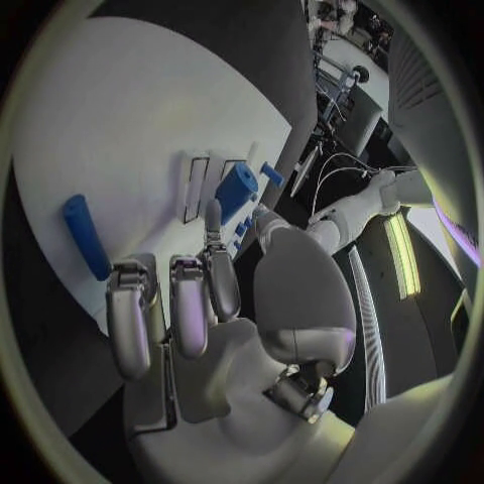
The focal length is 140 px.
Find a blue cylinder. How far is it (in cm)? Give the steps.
Position in the image: (241, 184)
Edges: (222, 182), (244, 204)
Span in the image = √((244 − 222)² + (204 − 182)²) = 31 px
Real span ≈ 2.8 cm
Depth = focal length × real span ÷ span in the image = 140 × 2.8 ÷ 31 = 12.6 cm
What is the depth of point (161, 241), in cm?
12.6
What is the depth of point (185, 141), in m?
0.089
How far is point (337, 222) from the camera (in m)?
0.326
